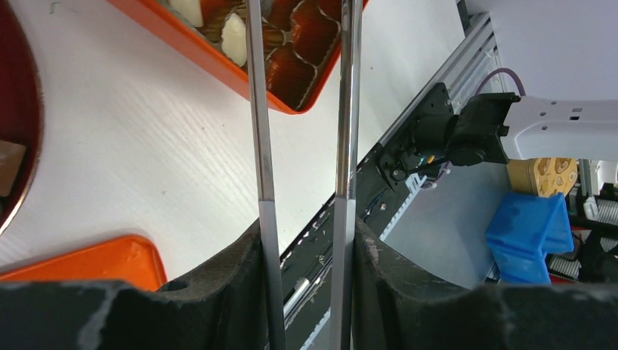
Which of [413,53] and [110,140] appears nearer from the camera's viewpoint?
[110,140]

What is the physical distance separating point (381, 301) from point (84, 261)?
281 millimetres

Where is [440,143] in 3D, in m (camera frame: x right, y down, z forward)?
(0.187, -0.045, 0.464)

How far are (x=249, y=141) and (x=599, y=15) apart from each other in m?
0.604

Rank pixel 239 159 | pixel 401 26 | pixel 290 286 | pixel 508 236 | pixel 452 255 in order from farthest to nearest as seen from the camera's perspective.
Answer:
pixel 508 236
pixel 452 255
pixel 401 26
pixel 290 286
pixel 239 159

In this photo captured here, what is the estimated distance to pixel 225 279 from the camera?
0.077 m

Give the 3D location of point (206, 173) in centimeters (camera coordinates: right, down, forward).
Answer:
(-10.1, -0.1, 32.4)

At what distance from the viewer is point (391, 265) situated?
0.287ft

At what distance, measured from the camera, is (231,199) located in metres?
0.344

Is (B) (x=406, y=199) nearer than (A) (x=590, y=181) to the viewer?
Yes

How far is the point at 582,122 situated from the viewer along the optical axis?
32.9 cm

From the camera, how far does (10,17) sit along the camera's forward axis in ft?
0.683

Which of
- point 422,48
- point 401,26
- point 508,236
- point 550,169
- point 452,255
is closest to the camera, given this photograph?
point 401,26

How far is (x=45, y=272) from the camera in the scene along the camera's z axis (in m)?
0.250

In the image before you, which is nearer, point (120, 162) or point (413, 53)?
point (120, 162)

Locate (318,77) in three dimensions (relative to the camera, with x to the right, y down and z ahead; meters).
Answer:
(0.008, -0.082, 0.274)

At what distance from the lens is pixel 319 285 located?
43.2 cm

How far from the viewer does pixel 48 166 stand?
0.813ft

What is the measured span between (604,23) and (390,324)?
0.712 m

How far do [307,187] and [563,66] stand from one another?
56.9 centimetres

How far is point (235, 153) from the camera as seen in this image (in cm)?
34.0

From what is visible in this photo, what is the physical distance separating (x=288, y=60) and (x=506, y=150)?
11.20 inches

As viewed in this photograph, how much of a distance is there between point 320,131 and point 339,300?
1.025ft
